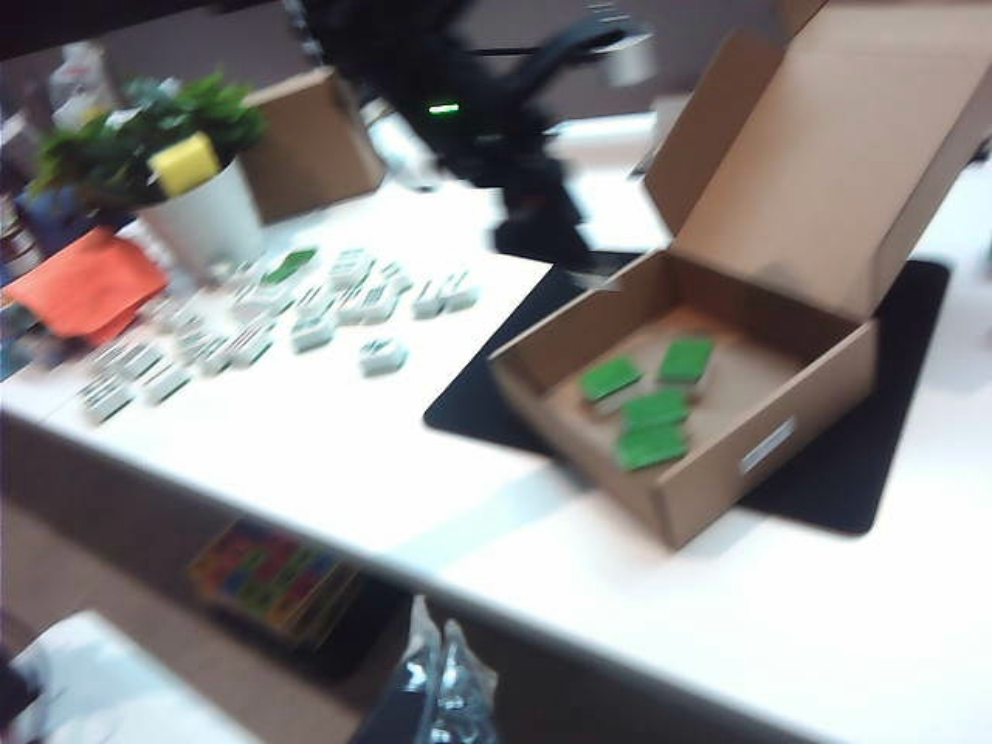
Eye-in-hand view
<question>Give me the range from the camera to the box at <744, 450>. Measure in metres. Format: JSON</question>
<answer>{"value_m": 0.430}</answer>
<question>Would you say the box at <744, 450> is left or right of the gripper? Format: JSON</question>
<answer>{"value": "right"}</answer>
<question>Say whether the tiles at <651, 409> is less than 0.74 metres from the pincer tips. Format: JSON</question>
<answer>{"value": true}</answer>
